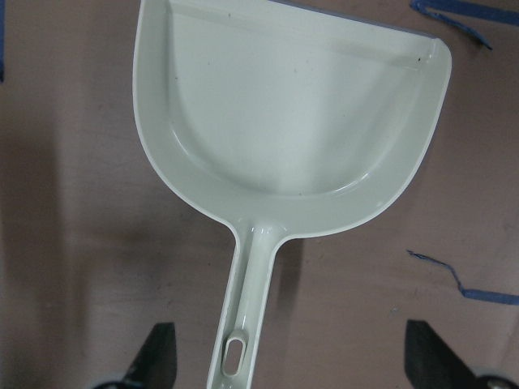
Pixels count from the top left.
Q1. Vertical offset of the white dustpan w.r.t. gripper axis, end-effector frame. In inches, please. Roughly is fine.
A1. 4 inches up

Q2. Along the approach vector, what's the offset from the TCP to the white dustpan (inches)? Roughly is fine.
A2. approx. 7 inches

